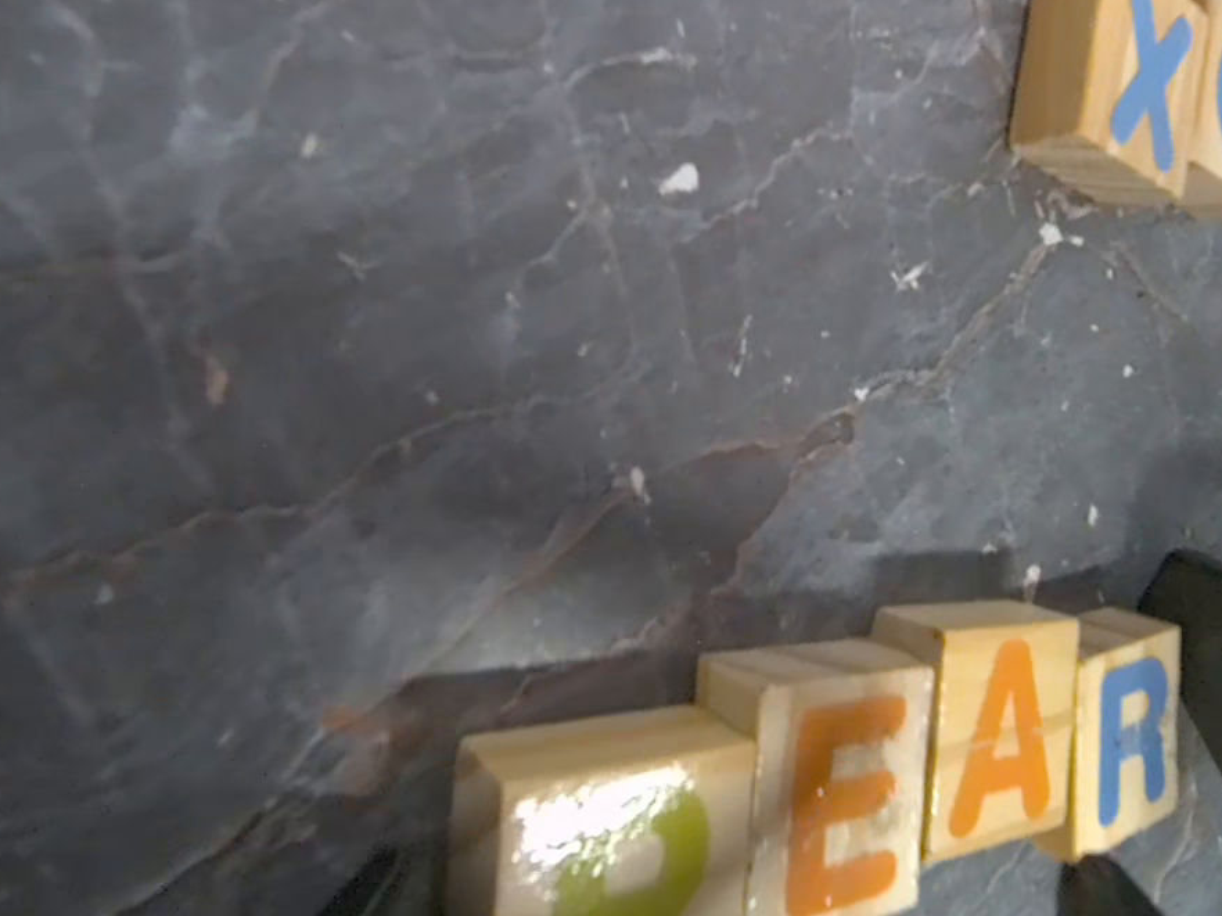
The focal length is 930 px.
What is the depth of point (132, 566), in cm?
8.3
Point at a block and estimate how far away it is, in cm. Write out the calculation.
Location: (597, 870)
Edge pixels: (446, 904), (741, 904)
Span in pixels = 741 - 446 = 295 px
Real span ≈ 3.2 cm
Depth = focal length × real span / span in pixels = 930 × 3.2 / 295 = 10.1 cm
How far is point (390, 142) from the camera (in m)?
0.094
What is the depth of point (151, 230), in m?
0.083
